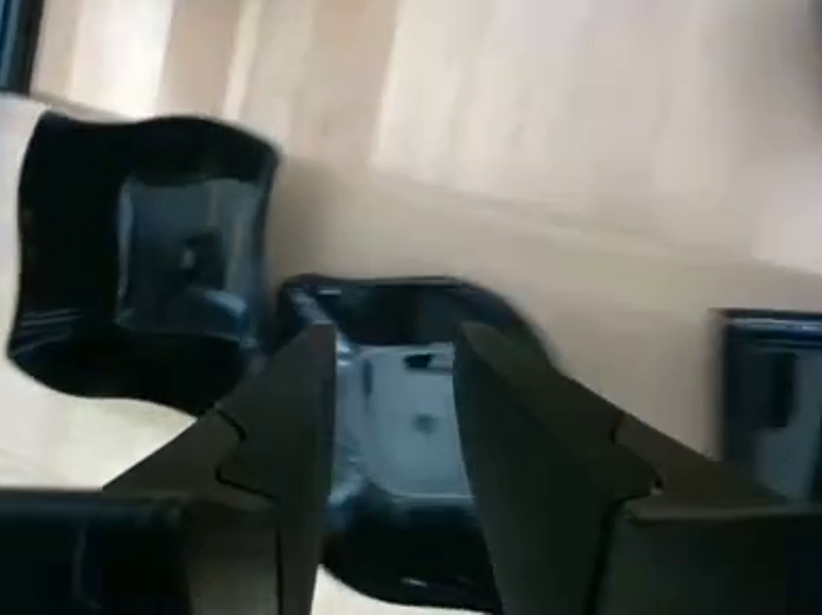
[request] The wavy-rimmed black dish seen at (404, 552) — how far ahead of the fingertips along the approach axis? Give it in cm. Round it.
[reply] About 5 cm.
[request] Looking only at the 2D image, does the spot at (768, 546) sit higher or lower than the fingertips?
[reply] The spot at (768, 546) is lower in the 2D image.
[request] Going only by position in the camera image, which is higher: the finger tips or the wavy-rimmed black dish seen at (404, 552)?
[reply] The finger tips are higher in the camera image.
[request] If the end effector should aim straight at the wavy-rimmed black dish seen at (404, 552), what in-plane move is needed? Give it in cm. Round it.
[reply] Move 1 cm to the right and 9 cm down.
